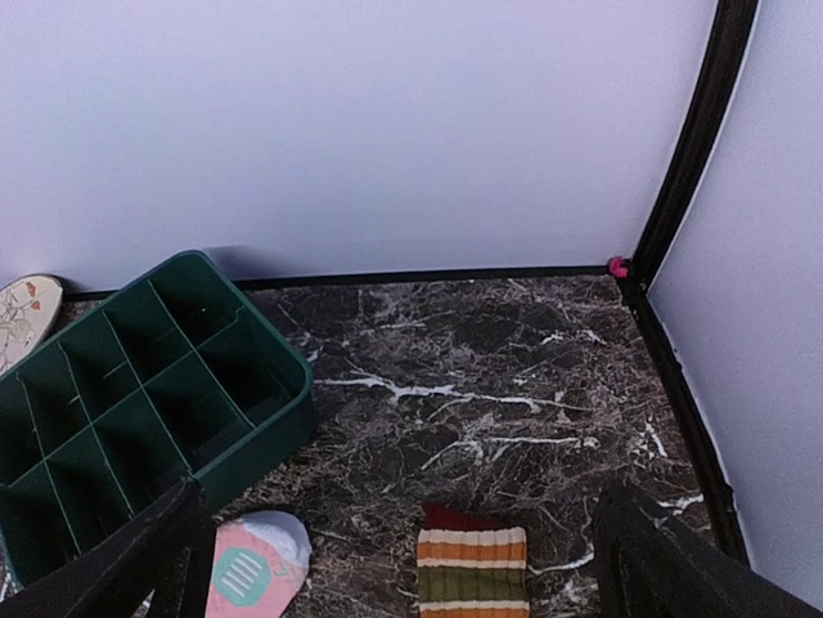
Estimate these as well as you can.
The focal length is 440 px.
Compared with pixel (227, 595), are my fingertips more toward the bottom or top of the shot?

Top.

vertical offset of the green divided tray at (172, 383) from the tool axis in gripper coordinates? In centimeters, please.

Down by 12.7cm.

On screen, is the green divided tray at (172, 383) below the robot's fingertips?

No.

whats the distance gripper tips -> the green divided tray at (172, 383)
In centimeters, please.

33.4cm.

